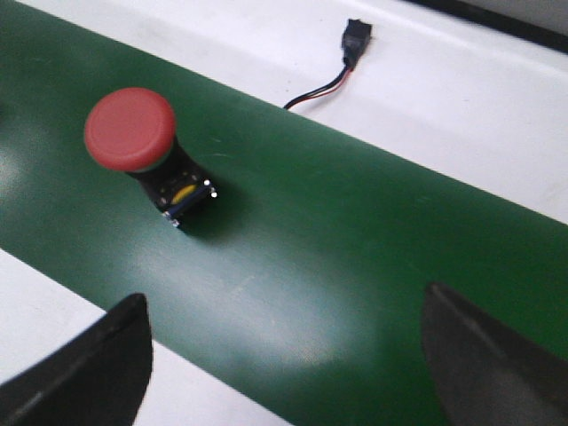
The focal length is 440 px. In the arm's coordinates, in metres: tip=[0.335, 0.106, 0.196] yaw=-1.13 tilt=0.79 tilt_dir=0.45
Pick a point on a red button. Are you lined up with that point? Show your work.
Red button: at (130, 124)
Going straight down, the gripper lands at: (294, 359)
Gap right in the picture ≈ -0.059 m
Gap up in the picture ≈ 0.077 m
Picture right, in the arm's axes = (cos(yaw), sin(yaw)) = (cos(-1.13), sin(-1.13)) = (0.427, -0.904)
Picture up, in the arm's axes = (-sin(yaw), cos(yaw)) = (0.904, 0.427)
Move = gap right × picture right + gap up × picture up = -0.059 × (0.427, -0.904) + 0.077 × (0.904, 0.427) = (0.044, 0.086) m
Goal = tip + move = (0.335, 0.106) + (0.044, 0.086) = (0.379, 0.192) m
Length of the move = √(0.044² + 0.086²) = 0.097 m
Lined up (within 0.02 m)? 0.097 ≥ 0.02, so no
